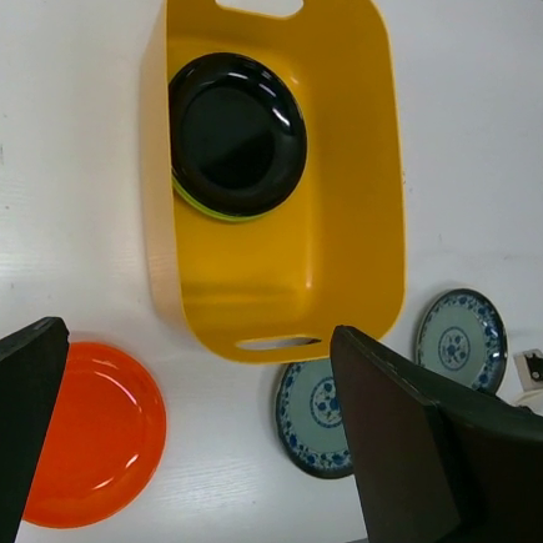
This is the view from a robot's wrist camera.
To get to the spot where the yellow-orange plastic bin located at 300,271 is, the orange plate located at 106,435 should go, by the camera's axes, 0.182 m right, 0.142 m up and 0.090 m forward.
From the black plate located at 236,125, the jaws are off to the left as seen in the photo.
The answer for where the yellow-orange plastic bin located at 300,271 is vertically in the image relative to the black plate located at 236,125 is down.
